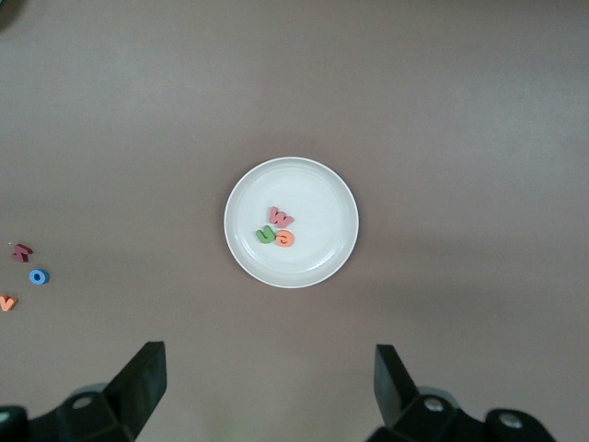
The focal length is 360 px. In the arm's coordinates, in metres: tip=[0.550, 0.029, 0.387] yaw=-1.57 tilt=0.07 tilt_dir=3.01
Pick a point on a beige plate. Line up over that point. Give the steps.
Beige plate: at (320, 198)
Going straight down, the gripper lands at: (289, 215)
Gap right in the image ≈ 0.048 m
Gap up in the image ≈ 0.026 m
Image right, in the arm's axes = (cos(yaw), sin(yaw)) = (cos(-1.57), sin(-1.57)) = (0.001, -1.000)
Image up, in the arm's axes = (-sin(yaw), cos(yaw)) = (1.000, 0.001)
Move = gap right × image right + gap up × image up = 0.048 × (0.001, -1.000) + 0.026 × (1.000, 0.001) = (0.026, -0.048) m
New position = tip + move = (0.550, 0.029) + (0.026, -0.048) = (0.576, -0.019) m
Length of the move = √(0.026² + (-0.048)²) = 0.055 m
Lined up before the move (within 0.02 m)? 0.055 ≥ 0.02, so no
